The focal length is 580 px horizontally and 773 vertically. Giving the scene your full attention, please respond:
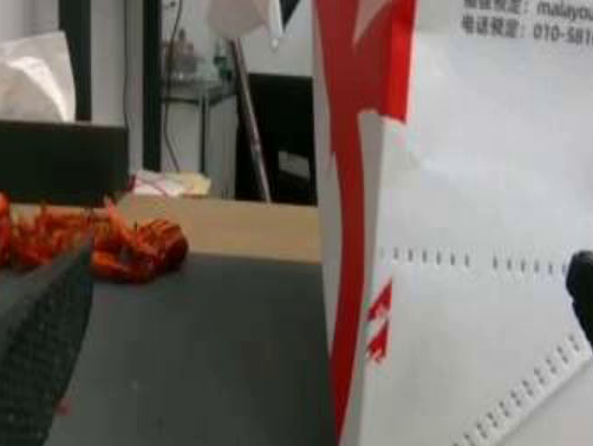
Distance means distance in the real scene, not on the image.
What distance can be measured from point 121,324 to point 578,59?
0.33m

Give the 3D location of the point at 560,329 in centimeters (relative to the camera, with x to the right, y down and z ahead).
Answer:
(9.1, 2.8, 20.0)

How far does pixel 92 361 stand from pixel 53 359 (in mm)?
279

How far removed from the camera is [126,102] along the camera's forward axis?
4.238 feet

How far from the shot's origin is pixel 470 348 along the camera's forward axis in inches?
7.92

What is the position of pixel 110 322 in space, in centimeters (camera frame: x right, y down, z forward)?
(-13.5, 5.4, 41.5)

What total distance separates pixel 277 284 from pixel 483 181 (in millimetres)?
323

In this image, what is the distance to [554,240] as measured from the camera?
19.6 centimetres

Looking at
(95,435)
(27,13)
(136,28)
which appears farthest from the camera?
(136,28)

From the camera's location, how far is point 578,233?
0.20m

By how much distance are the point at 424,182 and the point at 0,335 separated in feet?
0.46

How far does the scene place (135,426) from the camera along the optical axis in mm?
303

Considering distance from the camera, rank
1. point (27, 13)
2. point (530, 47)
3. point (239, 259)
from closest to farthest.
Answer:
point (530, 47) < point (239, 259) < point (27, 13)

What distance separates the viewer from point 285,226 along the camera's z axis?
72.3 cm

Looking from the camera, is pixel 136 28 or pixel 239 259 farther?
pixel 136 28

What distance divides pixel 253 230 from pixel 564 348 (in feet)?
1.71

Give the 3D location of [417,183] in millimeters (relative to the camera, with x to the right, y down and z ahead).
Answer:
(40, -10, 194)

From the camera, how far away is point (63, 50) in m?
0.73

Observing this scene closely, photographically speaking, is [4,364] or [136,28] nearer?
[4,364]

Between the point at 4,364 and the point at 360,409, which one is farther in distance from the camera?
the point at 360,409

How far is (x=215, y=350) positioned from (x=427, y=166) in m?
0.23

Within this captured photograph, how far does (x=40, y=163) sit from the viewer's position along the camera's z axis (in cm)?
70.4

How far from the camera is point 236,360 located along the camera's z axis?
37.5 centimetres
